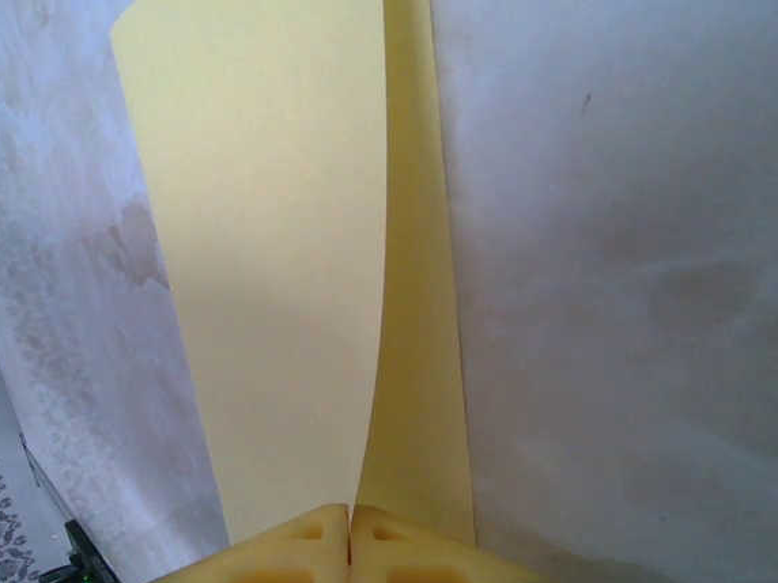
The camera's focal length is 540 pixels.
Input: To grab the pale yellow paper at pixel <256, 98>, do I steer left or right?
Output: Left.
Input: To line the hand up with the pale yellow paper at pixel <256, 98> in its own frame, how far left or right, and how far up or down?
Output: Left: 1.6 cm, up: 6.8 cm.
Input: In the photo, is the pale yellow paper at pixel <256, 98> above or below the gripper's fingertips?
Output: Above.
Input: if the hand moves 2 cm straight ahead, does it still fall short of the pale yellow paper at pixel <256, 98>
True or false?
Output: True.
